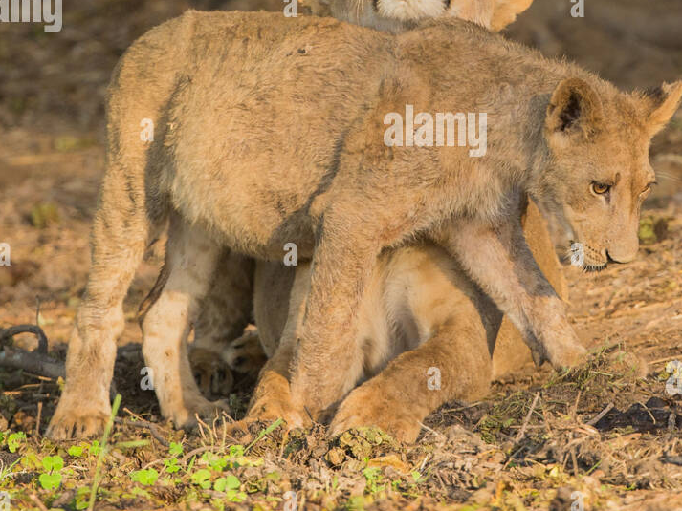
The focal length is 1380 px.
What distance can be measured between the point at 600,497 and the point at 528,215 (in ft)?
7.14

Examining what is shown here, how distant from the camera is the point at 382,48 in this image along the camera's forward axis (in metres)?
6.01

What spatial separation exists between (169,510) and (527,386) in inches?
84.8

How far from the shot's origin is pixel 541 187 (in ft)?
18.1

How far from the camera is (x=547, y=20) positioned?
13621 mm

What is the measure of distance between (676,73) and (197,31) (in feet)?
23.5

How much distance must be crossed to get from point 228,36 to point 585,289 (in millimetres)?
2518

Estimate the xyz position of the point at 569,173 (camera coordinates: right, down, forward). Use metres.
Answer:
(0.91, -0.32, 5.41)

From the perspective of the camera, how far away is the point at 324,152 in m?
5.89

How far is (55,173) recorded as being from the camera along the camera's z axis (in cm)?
1264

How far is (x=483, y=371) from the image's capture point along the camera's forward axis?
6.22m

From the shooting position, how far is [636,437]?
5.02 meters

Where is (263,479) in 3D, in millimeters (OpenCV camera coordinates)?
(-271, 792, 4955)

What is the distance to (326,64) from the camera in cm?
603

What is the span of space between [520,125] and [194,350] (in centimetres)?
250

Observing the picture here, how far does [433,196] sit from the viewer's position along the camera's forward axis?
5.67 metres

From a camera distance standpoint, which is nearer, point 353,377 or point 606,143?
point 606,143

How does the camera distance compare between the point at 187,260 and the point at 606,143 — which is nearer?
the point at 606,143

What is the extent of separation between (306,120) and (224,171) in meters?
0.43

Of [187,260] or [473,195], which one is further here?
[187,260]

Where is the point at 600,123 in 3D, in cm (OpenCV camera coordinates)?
(102, -52, 534)
